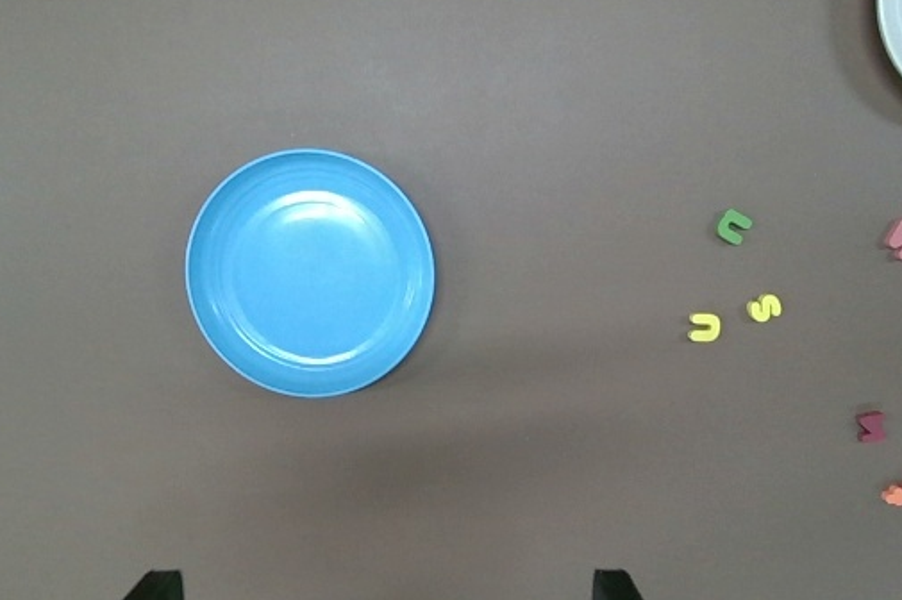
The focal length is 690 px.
The blue plate: how wide?

Approx. 198 millimeters

Estimate the distance from the camera to the blue plate.

Approx. 566 millimeters

